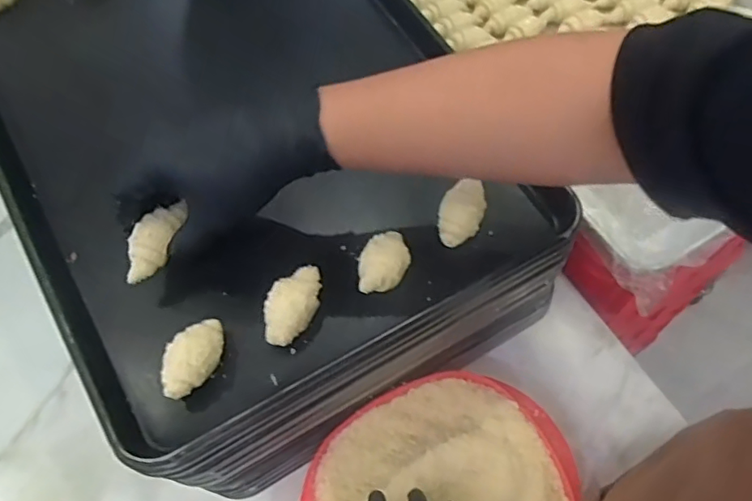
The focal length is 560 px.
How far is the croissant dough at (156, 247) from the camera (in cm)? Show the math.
Edges: (171, 205), (134, 284)
Physical size ≈ 6.7 cm
Apparent size = √((171 - 134)² + (284 - 205)²) = 87 px
Depth = focal length × physical size / apparent size = 560 × 6.7 / 87 = 43.1 cm
